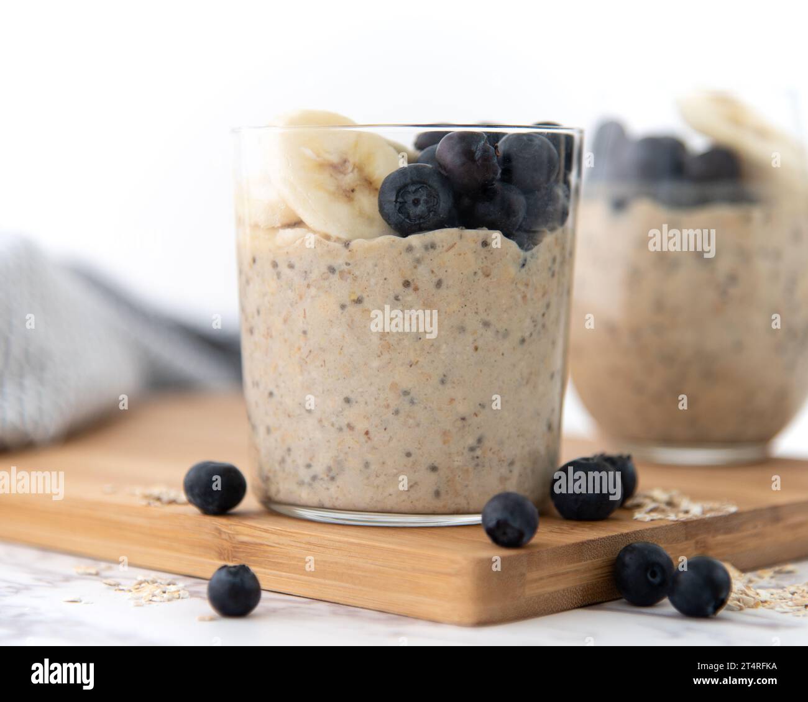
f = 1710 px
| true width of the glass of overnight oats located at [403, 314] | 7 cm |
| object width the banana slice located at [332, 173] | 3 cm |
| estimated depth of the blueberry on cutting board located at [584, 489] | 40 cm |
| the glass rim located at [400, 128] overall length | 8 cm |
